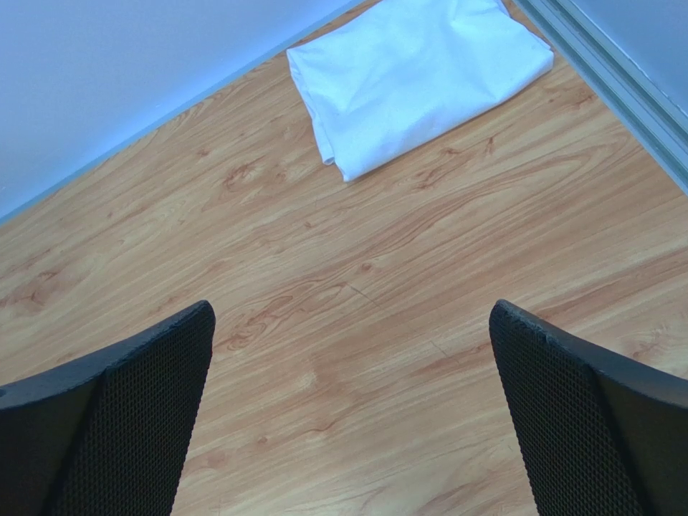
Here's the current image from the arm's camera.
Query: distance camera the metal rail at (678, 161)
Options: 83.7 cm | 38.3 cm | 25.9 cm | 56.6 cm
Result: 38.3 cm
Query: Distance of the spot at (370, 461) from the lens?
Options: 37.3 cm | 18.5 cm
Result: 37.3 cm
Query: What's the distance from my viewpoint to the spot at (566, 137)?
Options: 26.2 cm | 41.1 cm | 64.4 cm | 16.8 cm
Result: 41.1 cm
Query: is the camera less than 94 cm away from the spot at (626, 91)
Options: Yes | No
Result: Yes
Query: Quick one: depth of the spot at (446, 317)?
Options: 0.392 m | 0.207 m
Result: 0.392 m
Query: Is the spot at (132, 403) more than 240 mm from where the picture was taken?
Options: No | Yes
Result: No
